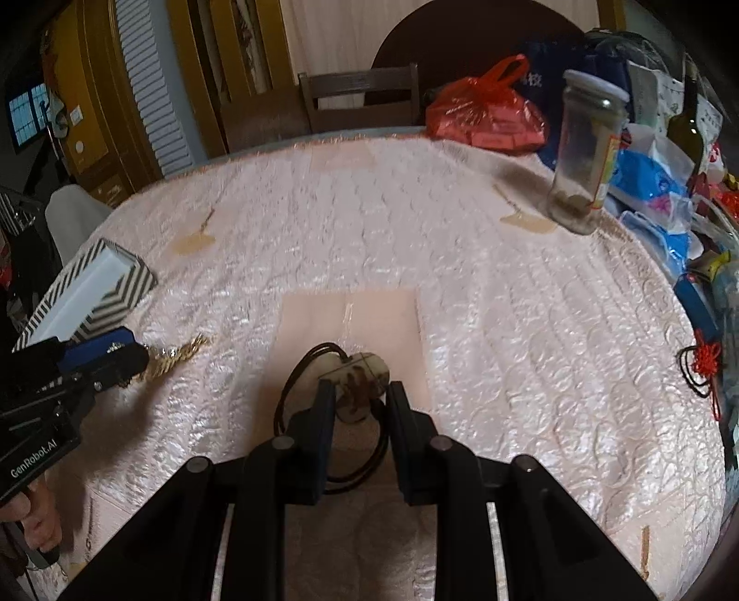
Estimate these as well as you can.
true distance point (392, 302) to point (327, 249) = 87 millimetres
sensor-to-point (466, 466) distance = 66 millimetres
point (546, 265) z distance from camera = 206 millimetres
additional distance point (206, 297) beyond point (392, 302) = 31 millimetres
